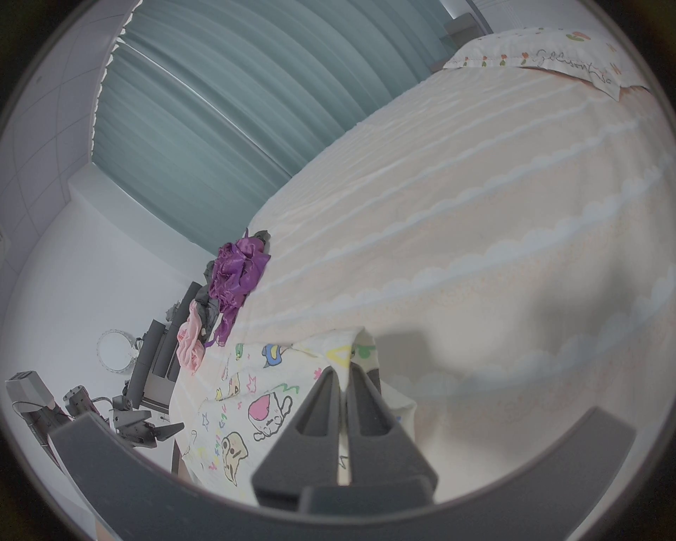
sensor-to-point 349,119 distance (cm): 101
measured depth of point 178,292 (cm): 183
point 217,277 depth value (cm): 47
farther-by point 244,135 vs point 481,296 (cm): 99
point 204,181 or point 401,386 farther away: point 204,181
